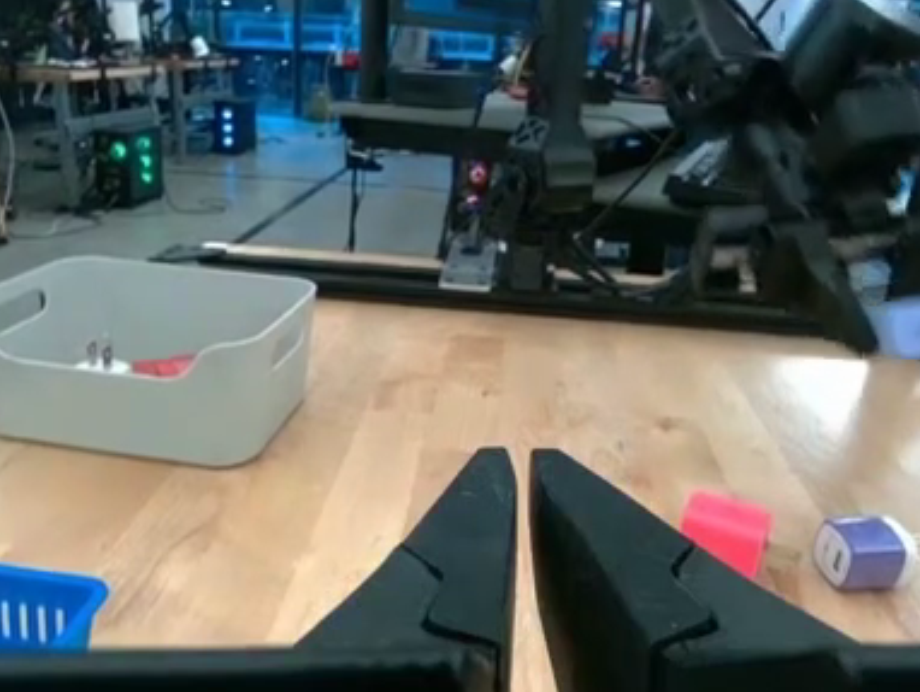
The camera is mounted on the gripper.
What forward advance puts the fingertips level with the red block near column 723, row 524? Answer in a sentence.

That'd be 25.0 cm.

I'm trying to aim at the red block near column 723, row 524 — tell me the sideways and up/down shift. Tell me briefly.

Just 13.3 cm right and 17.2 cm down.

